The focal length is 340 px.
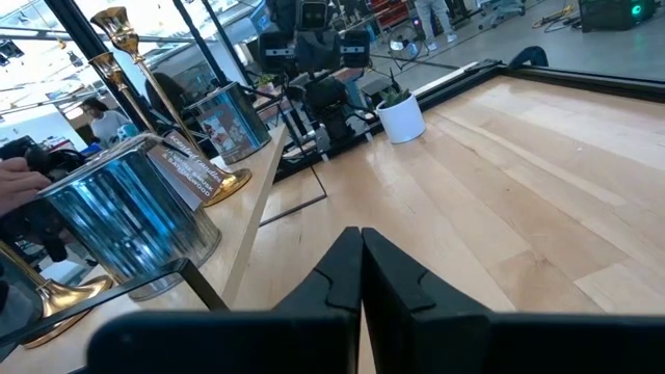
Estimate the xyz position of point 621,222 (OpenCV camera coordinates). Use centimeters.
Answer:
(24.7, 3.3, 28.4)

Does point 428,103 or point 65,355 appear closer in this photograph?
point 65,355

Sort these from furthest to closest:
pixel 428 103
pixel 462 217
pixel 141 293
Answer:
pixel 428 103 > pixel 462 217 > pixel 141 293

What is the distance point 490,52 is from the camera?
12.485 ft

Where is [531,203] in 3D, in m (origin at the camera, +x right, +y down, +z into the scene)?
(0.211, 0.020, 0.353)

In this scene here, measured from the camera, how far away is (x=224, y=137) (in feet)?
1.457

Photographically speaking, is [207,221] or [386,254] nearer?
[386,254]

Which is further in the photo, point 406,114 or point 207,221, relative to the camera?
point 406,114

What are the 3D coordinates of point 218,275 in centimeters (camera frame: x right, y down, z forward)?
(-7.0, 5.7, 20.9)

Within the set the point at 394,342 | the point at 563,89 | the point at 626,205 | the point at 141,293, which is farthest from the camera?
the point at 563,89

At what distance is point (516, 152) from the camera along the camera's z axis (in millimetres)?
444

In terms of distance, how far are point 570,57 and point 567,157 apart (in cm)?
317.9

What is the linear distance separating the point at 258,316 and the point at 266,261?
0.479 m

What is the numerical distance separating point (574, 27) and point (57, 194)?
4.448 metres

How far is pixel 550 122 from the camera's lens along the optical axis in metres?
0.470

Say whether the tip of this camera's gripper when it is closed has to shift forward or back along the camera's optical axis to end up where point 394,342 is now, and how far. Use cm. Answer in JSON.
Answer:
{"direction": "back", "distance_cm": 4.0}

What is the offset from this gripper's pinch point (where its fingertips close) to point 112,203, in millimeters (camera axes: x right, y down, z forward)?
(-141, -7, 91)

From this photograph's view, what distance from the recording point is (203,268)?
0.752ft

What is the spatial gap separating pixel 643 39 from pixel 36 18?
581.1 cm

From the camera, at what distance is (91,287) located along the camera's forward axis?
269mm

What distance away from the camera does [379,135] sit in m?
0.742

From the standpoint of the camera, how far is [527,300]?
0.263m

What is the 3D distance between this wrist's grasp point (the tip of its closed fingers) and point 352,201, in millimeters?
430

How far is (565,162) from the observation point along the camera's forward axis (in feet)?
1.255

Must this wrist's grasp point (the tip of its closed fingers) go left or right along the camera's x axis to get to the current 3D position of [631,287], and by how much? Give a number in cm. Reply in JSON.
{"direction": "right", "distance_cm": 20.2}

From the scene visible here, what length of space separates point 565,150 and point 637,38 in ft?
10.334

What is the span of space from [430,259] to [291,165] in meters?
0.486
